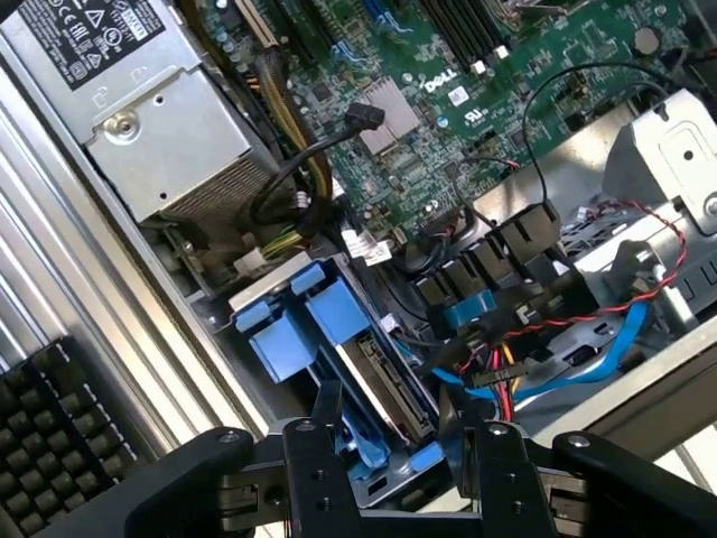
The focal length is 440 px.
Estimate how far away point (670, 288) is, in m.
0.211
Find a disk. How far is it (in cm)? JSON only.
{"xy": [385, 387], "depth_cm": 22.1}
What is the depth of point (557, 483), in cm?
9.7
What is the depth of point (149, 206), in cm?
19.9
